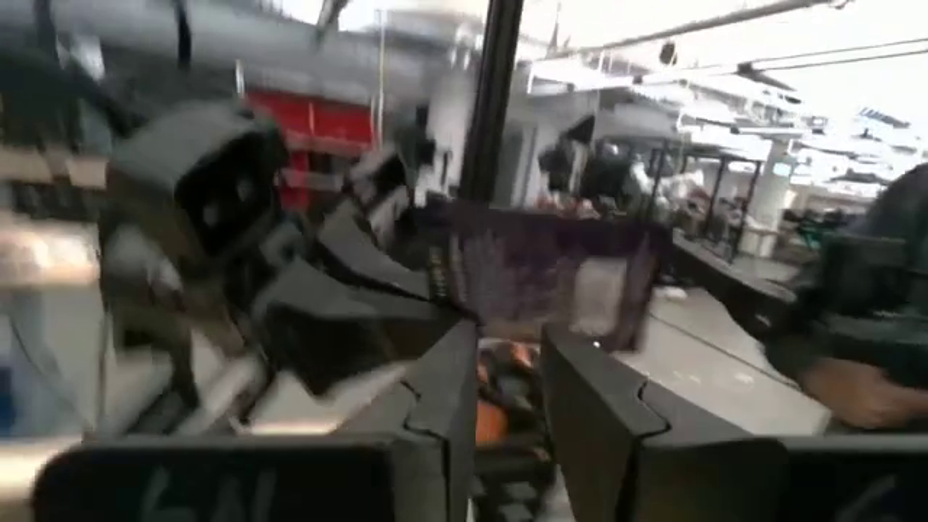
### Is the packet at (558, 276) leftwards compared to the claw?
no

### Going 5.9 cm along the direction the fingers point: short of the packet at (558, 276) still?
no

